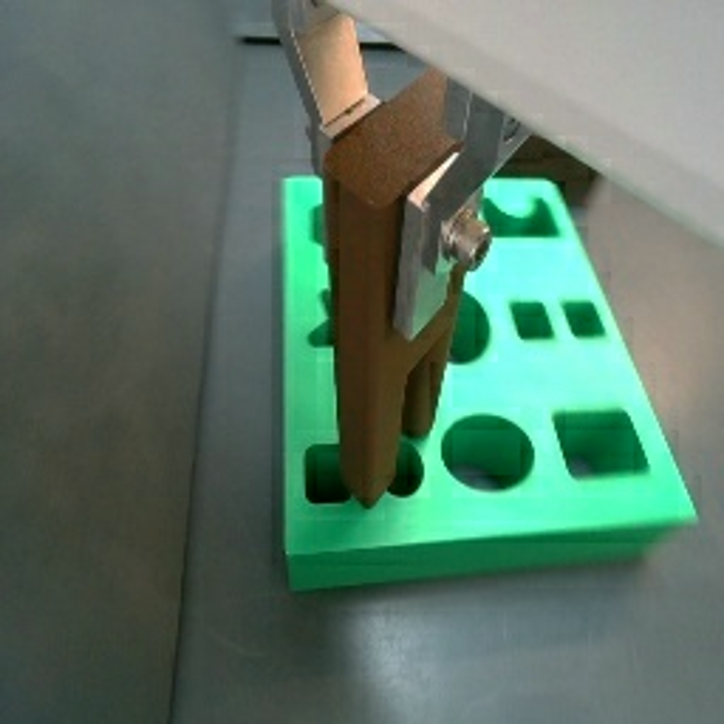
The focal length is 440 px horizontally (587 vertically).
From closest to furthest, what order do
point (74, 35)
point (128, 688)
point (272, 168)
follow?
point (128, 688)
point (74, 35)
point (272, 168)

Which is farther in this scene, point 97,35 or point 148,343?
point 97,35

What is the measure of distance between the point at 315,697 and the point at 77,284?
0.727 ft

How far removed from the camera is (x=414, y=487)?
0.874ft

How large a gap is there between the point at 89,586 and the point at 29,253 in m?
0.138

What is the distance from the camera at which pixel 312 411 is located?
0.260 meters

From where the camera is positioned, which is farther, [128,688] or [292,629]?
[292,629]

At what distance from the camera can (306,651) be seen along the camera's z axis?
247 millimetres

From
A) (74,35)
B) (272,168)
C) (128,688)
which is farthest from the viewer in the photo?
(272,168)

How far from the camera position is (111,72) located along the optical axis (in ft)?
1.118

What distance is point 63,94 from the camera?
0.295 metres

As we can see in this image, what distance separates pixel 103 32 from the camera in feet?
1.144

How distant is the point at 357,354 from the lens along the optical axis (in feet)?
0.530

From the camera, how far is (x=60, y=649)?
0.631 ft

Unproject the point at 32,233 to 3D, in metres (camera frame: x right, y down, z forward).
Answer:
(-0.178, -0.055, 0.243)

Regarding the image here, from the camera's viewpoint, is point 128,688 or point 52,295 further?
point 52,295

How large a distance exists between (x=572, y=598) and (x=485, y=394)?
0.108 m

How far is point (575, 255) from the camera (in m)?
0.340

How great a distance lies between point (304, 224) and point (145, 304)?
11.9 centimetres

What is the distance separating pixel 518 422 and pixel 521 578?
0.074 m

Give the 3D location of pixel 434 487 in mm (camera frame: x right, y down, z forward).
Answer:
(44, 51, 244)

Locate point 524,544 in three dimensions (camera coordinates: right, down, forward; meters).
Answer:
(0.096, 0.075, 0.247)

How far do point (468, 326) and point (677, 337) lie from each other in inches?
7.86
